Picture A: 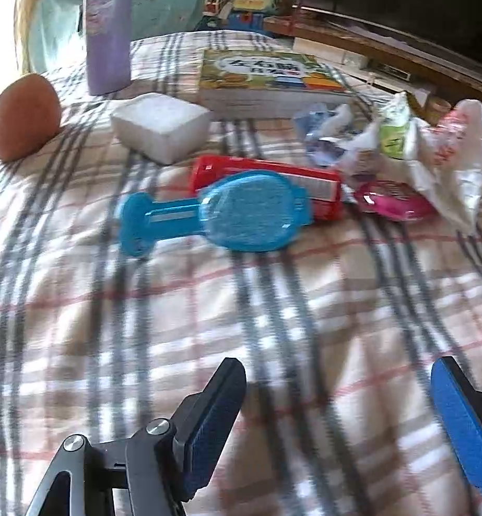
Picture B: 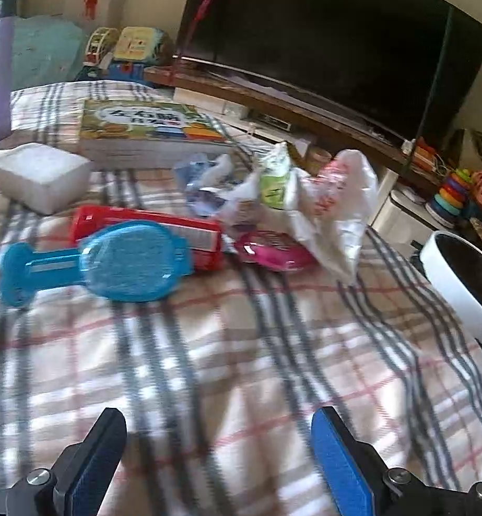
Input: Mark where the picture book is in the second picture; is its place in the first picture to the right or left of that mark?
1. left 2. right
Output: 2
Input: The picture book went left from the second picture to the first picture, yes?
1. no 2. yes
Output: 1
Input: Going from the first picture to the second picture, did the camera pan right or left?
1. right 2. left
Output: 1
